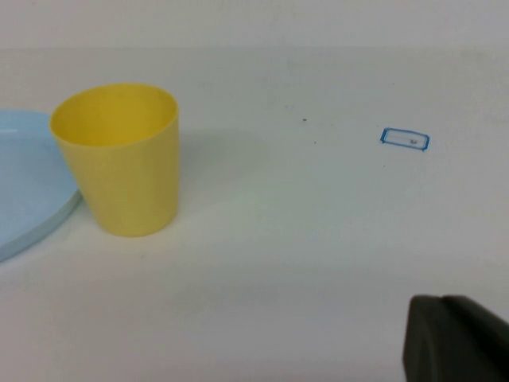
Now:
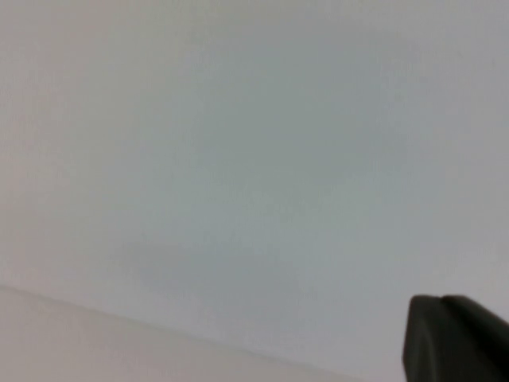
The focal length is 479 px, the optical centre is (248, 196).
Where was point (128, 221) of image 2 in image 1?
out of view
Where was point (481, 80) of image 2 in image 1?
out of view
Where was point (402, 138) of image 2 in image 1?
out of view
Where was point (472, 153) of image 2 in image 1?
out of view
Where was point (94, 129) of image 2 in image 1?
out of view
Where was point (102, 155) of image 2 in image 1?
out of view
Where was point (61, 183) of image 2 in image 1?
out of view
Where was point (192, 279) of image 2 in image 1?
out of view
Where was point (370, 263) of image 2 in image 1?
out of view
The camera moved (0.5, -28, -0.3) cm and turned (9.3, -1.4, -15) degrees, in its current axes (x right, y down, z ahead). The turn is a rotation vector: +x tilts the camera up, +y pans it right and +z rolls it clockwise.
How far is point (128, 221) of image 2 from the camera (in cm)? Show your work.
Match in image 1: out of view, so can't triangulate
Depth by eye ≈ 54.3 cm
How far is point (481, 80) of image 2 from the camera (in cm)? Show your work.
Match in image 1: out of view, so can't triangulate
Depth by eye ≈ 41.9 cm
